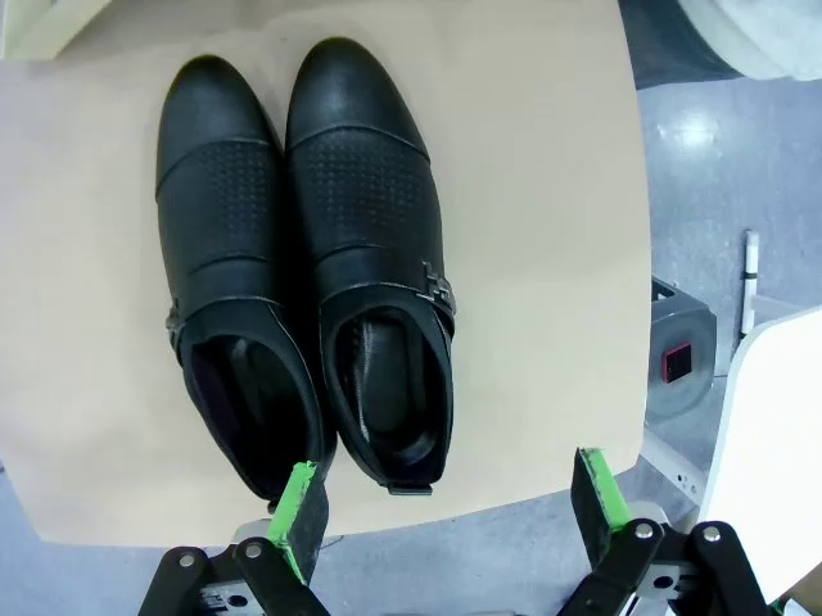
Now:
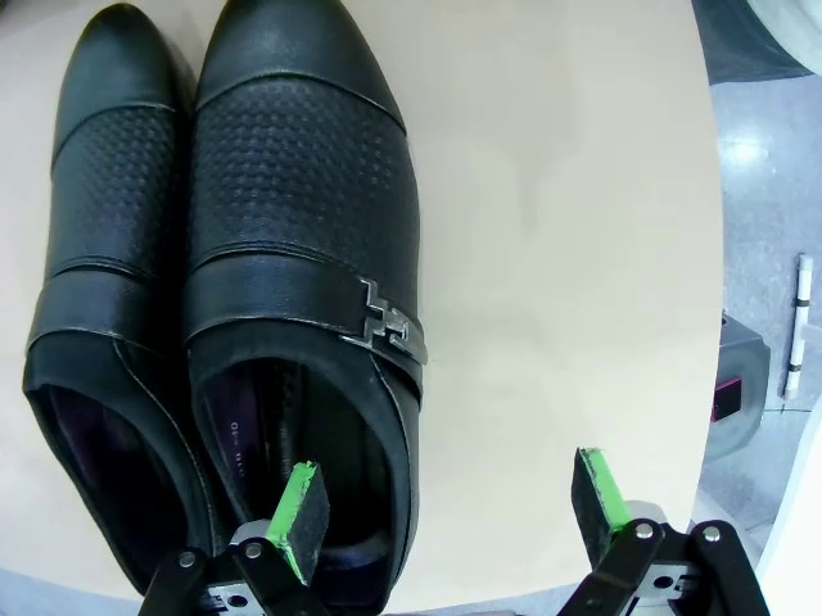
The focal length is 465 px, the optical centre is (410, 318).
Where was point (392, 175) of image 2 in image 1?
[426, 193]
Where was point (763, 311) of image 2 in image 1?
[712, 284]
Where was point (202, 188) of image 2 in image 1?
[310, 204]
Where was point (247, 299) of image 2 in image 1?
[362, 274]
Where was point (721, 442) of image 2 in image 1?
[674, 401]
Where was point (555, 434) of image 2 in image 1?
[532, 369]
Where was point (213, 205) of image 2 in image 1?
[323, 216]
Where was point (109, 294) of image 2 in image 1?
[257, 275]
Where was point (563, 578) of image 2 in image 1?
[548, 486]
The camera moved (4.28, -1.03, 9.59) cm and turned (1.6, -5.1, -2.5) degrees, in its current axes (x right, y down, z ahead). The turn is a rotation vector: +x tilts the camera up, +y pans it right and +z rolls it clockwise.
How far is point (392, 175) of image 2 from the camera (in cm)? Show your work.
Same point in image 1: (426, 193)
Lens distortion: small
Without the rotation = (426, 193) rotated by (-1.6, 5.1, 2.5) degrees = (473, 208)
Shift in x = 473 - 392 = 81 px
Pixels from centre = 473 - 410 = 63 px
Depth = (focal length * move right - pixels from centre * move ahead) / shift = (465 * 4.28 - 63 * 9.59) / 81 = (1990.2 - 604.17) / 81 = 1386.03 / 81 = 17.1 cm
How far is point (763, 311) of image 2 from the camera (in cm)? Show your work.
Same point in image 1: (712, 284)
Lens distortion: too large to triangulate
Depth by eye: about 116.9 cm
